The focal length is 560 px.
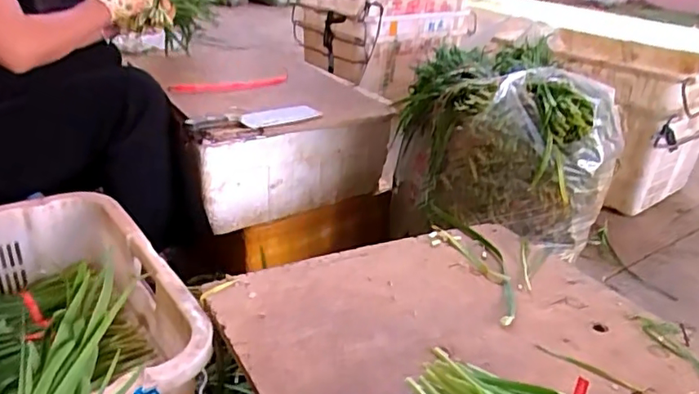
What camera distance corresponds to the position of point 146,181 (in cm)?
120.1

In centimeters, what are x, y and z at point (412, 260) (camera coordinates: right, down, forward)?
(9.0, 9.0, 79.7)

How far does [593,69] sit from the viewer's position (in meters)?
1.608

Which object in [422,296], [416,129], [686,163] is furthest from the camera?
[686,163]

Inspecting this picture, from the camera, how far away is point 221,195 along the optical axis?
3.707 ft

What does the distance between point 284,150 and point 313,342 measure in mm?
587

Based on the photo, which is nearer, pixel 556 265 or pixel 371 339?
pixel 371 339

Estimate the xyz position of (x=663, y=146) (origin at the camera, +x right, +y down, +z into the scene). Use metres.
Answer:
(0.877, -0.140, 1.570)

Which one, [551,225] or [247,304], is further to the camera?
[551,225]

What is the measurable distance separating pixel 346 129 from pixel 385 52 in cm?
96.1

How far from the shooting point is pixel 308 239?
1.305m

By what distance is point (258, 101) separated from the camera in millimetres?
1224

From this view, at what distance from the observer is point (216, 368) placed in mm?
873

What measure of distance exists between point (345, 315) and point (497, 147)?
45.0cm

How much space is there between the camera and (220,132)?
40.86 inches

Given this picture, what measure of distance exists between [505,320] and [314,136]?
23.36 inches

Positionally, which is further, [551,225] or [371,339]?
[551,225]

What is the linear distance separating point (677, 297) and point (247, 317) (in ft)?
3.936

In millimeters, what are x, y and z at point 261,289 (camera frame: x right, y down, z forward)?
(-108, 114, 693)

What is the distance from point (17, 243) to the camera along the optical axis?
2.892ft

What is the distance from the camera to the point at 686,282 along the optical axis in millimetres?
1453

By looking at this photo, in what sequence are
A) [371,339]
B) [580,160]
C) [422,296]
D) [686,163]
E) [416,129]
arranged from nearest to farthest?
[371,339], [422,296], [580,160], [416,129], [686,163]

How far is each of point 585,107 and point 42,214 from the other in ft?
2.982
